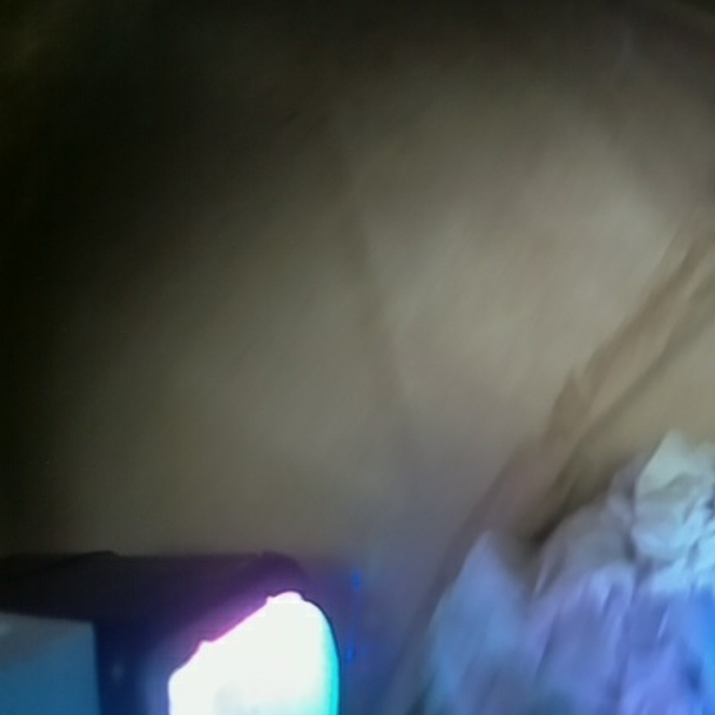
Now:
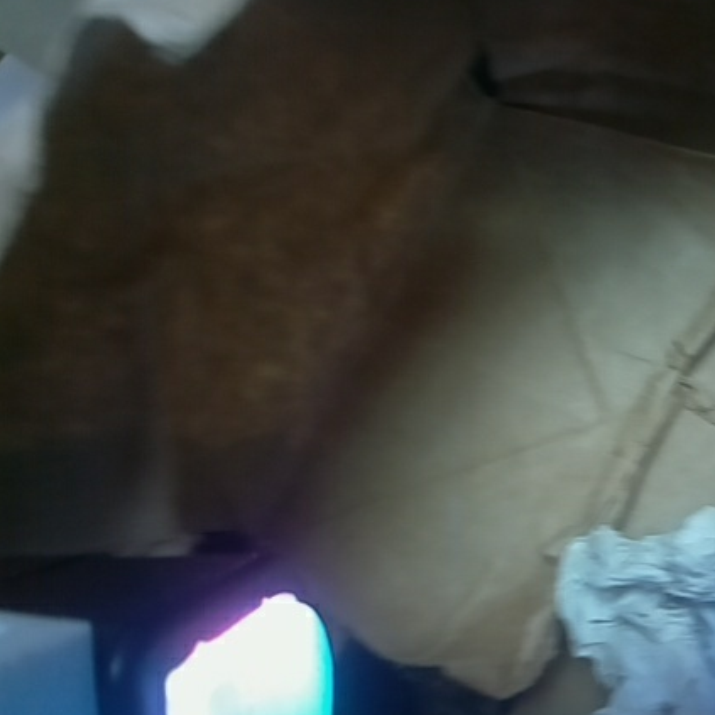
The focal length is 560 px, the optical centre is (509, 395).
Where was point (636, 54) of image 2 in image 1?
out of view
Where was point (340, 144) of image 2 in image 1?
out of view
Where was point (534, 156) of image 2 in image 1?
out of view
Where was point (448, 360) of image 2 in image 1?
[133, 366]
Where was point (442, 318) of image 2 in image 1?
[123, 277]
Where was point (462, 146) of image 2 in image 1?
out of view
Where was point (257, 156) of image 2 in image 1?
out of view
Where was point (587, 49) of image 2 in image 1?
out of view
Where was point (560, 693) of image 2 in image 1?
out of view
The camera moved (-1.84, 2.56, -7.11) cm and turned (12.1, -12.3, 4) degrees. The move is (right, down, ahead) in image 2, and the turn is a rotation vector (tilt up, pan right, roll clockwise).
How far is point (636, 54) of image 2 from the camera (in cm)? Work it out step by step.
Match in image 1: out of view, so can't triangulate
Depth by eye ≈ 14.0 cm
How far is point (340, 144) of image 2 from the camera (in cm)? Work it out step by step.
Match in image 1: out of view, so can't triangulate
Depth by eye ≈ 13.5 cm
